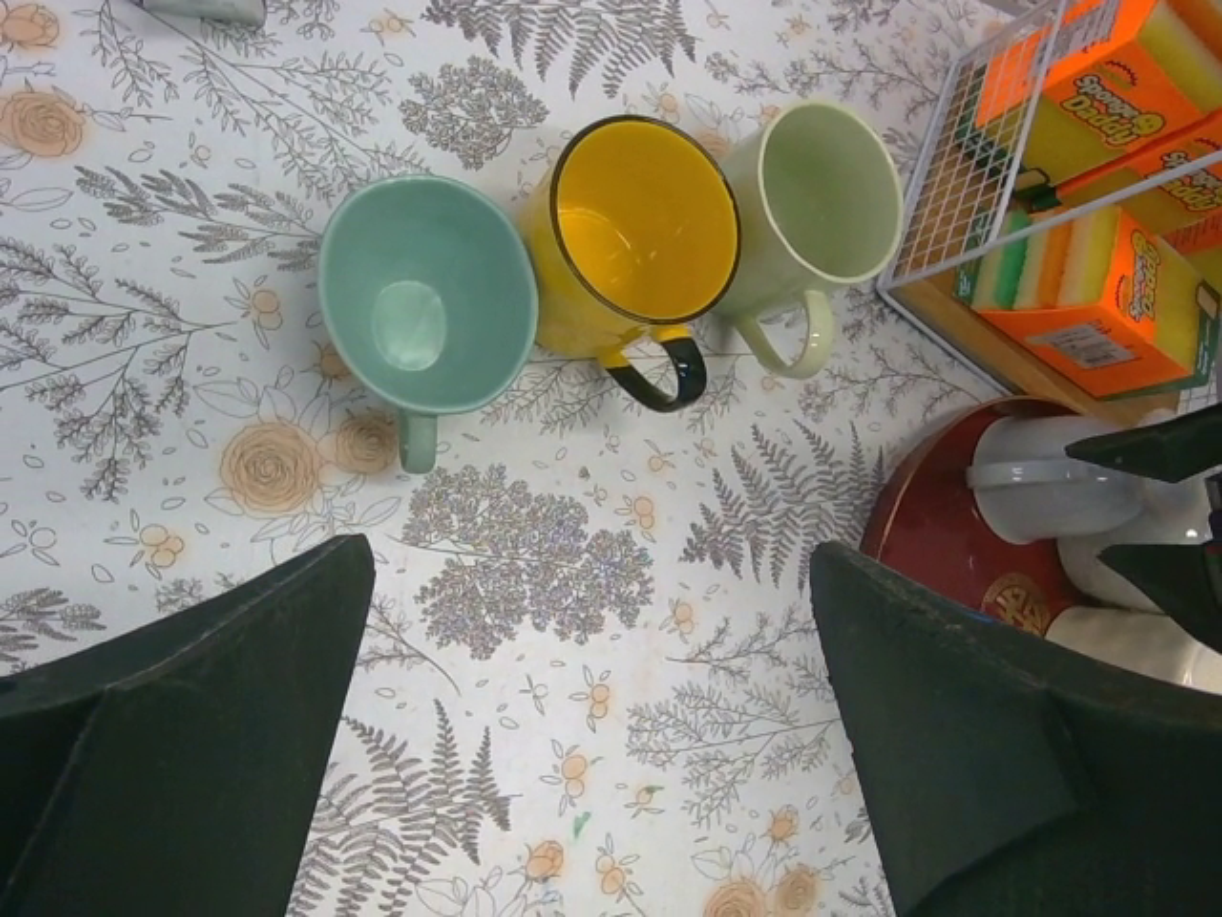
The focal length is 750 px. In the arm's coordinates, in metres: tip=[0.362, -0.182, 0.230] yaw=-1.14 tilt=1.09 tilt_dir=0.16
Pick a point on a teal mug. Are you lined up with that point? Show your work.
Teal mug: at (426, 277)
Spot straight below the gripper: (385, 565)
Offset right in the picture ≈ 0.010 m
Offset up in the picture ≈ 0.131 m
Picture right, in the arm's axes = (cos(yaw), sin(yaw)) = (cos(-1.14), sin(-1.14)) = (0.418, -0.909)
Picture up, in the arm's axes = (-sin(yaw), cos(yaw)) = (0.909, 0.418)
Move = offset right × picture right + offset up × picture up = 0.010 × (0.418, -0.909) + 0.131 × (0.909, 0.418) = (0.123, 0.046) m
Goal = tip + move = (0.362, -0.182) + (0.123, 0.046) = (0.485, -0.136) m
Length of the move = √(0.123² + 0.046²) = 0.131 m
Lined up (within 0.02 m)? 0.131 ≥ 0.02, so no
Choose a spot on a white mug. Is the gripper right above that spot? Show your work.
White mug: at (1033, 491)
Spot straight below the gripper: (385, 565)
Offset right in the picture ≈ 0.372 m
Offset up in the picture ≈ 0.047 m
Picture right, in the arm's axes = (cos(yaw), sin(yaw)) = (cos(-1.14), sin(-1.14)) = (0.418, -0.909)
Picture up, in the arm's axes = (-sin(yaw), cos(yaw)) = (0.909, 0.418)
Move = offset right × picture right + offset up × picture up = 0.372 × (0.418, -0.909) + 0.047 × (0.909, 0.418) = (0.198, -0.319) m
Goal = tip + move = (0.362, -0.182) + (0.198, -0.319) = (0.560, -0.501) m
Length of the move = √(0.198² + (-0.319)²) = 0.375 m
Lined up (within 0.02 m)? 0.375 ≥ 0.02, so no
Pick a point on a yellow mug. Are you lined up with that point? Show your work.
Yellow mug: at (631, 224)
Spot straight below the gripper: (385, 565)
Offset right in the picture ≈ 0.103 m
Offset up in the picture ≈ 0.167 m
Picture right, in the arm's axes = (cos(yaw), sin(yaw)) = (cos(-1.14), sin(-1.14)) = (0.418, -0.909)
Picture up, in the arm's axes = (-sin(yaw), cos(yaw)) = (0.909, 0.418)
Move = offset right × picture right + offset up × picture up = 0.103 × (0.418, -0.909) + 0.167 × (0.909, 0.418) = (0.195, -0.024) m
Goal = tip + move = (0.362, -0.182) + (0.195, -0.024) = (0.557, -0.206) m
Length of the move = √(0.195² + (-0.024)²) = 0.196 m
Lined up (within 0.02 m)? 0.196 ≥ 0.02, so no
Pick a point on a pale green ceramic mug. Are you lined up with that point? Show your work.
Pale green ceramic mug: at (812, 176)
Spot straight below the gripper: (385, 565)
Offset right in the picture ≈ 0.189 m
Offset up in the picture ≈ 0.196 m
Picture right, in the arm's axes = (cos(yaw), sin(yaw)) = (cos(-1.14), sin(-1.14)) = (0.418, -0.909)
Picture up, in the arm's axes = (-sin(yaw), cos(yaw)) = (0.909, 0.418)
Move = offset right × picture right + offset up × picture up = 0.189 × (0.418, -0.909) + 0.196 × (0.909, 0.418) = (0.257, -0.090) m
Goal = tip + move = (0.362, -0.182) + (0.257, -0.090) = (0.619, -0.272) m
Length of the move = √(0.257² + (-0.090)²) = 0.272 m
Lined up (within 0.02 m)? 0.272 ≥ 0.02, so no
